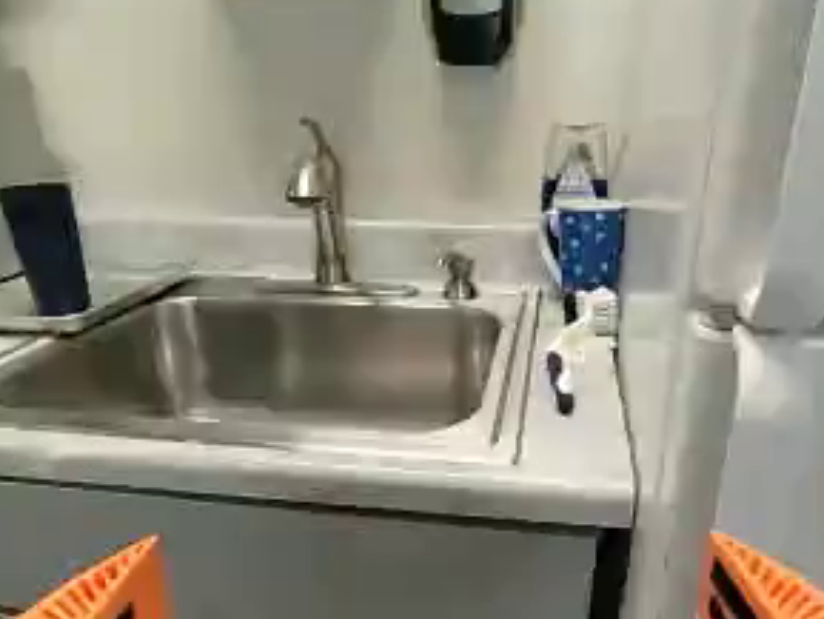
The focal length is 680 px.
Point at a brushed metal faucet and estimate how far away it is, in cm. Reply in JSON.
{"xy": [317, 186], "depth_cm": 77.4}
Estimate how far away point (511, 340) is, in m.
0.813
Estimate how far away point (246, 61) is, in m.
1.014
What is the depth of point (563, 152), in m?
0.934
